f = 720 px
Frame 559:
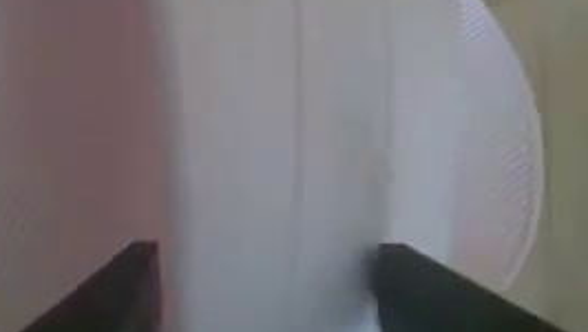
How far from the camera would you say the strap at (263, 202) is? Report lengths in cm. 9 cm.
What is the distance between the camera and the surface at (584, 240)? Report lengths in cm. 27 cm.
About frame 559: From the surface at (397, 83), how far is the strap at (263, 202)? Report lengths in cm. 3 cm.
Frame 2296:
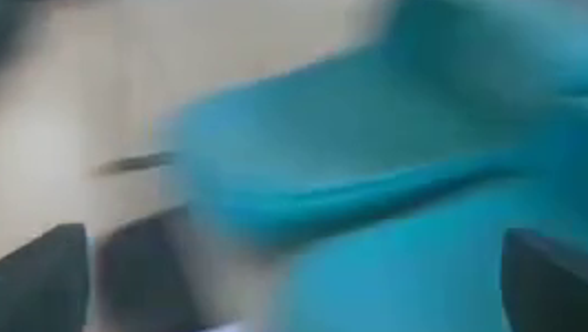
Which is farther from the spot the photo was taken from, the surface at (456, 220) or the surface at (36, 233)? The surface at (36, 233).
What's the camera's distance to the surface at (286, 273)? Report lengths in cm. 23 cm.
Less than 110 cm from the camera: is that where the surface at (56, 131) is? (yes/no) Yes.
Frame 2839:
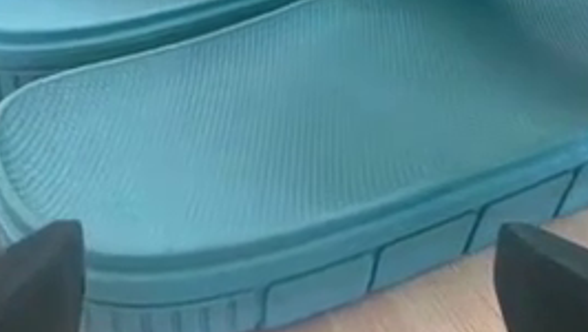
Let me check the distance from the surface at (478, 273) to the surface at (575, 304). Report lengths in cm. 23 cm.
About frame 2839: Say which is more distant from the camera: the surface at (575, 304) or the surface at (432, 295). The surface at (432, 295).
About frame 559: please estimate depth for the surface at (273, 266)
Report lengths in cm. 9 cm.
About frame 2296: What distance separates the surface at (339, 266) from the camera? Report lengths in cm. 23 cm.
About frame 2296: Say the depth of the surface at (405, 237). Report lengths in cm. 24 cm.
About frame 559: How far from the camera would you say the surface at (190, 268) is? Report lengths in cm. 9 cm.
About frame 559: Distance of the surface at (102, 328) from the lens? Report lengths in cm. 7 cm.
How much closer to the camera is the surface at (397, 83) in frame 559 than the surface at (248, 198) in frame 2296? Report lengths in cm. 13 cm.
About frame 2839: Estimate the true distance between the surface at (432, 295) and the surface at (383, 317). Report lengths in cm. 2 cm.
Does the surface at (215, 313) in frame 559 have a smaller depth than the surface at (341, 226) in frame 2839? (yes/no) Yes.
